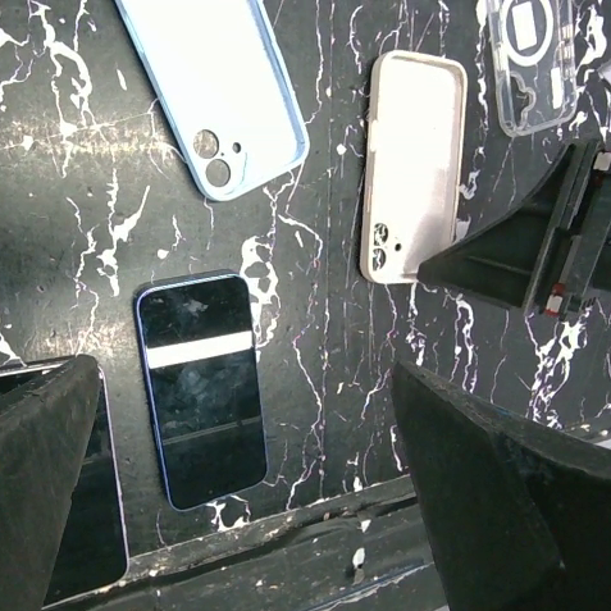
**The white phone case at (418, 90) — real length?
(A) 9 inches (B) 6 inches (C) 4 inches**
(B) 6 inches

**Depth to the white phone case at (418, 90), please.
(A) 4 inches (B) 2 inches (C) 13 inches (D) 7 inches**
(C) 13 inches

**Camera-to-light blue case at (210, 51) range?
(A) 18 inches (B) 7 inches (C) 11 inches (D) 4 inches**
(C) 11 inches

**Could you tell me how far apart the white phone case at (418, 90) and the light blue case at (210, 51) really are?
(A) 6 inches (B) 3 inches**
(A) 6 inches

